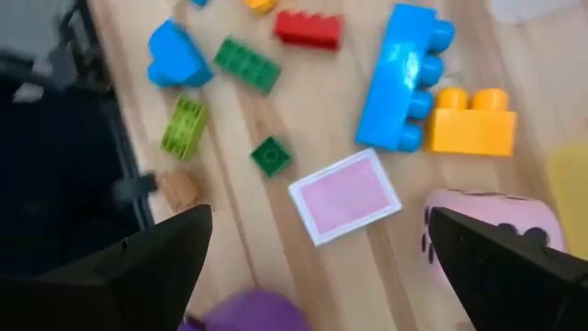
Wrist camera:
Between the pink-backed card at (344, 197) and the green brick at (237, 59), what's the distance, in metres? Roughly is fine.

around 0.18 m

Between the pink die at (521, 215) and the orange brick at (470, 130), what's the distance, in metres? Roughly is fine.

around 0.08 m

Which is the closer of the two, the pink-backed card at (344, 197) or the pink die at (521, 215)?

the pink die

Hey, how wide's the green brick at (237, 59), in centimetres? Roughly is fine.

around 3 cm

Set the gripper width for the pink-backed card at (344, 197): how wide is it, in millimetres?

around 90 mm

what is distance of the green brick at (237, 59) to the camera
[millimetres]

around 305 mm

